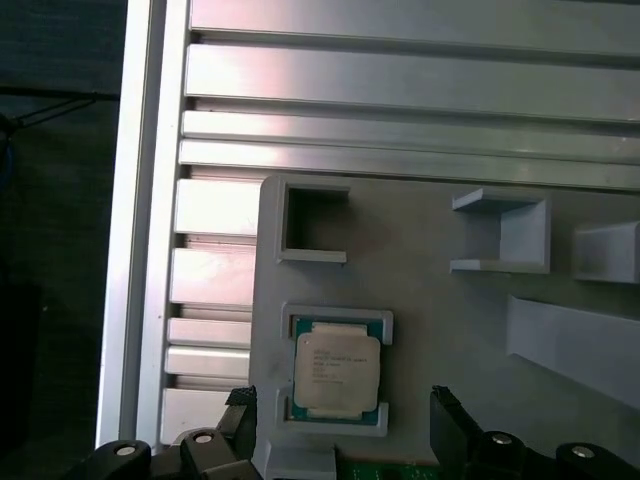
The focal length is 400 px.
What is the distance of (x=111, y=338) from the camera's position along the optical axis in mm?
224

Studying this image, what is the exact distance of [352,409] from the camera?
0.662ft

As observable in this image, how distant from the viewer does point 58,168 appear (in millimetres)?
1091

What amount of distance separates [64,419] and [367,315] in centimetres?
118.4

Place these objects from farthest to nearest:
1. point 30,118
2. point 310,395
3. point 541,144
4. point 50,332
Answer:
point 50,332 → point 30,118 → point 541,144 → point 310,395

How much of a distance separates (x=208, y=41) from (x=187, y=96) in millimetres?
37

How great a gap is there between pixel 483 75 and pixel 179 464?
0.790ft

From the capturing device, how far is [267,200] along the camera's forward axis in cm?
22.2

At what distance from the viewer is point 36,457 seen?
3.455 ft

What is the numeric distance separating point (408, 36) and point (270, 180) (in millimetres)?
117

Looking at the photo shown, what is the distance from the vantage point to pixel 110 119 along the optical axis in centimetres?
109.9

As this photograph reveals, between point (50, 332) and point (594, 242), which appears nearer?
point (594, 242)

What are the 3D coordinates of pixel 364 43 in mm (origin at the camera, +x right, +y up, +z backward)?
(27, 118, -231)

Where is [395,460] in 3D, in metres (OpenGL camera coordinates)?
(0.042, -0.118, -0.215)

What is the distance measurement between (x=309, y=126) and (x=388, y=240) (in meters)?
0.080

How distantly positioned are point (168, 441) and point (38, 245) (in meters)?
1.098

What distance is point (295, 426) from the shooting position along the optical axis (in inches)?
8.02

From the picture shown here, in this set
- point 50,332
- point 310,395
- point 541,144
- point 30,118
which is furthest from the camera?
point 50,332

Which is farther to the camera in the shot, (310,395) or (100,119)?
(100,119)

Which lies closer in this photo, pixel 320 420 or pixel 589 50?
pixel 320 420

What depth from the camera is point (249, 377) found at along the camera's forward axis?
216mm

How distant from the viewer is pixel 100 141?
43.16 inches

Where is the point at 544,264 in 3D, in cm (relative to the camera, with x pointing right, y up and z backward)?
(10.3, -0.9, -17.9)
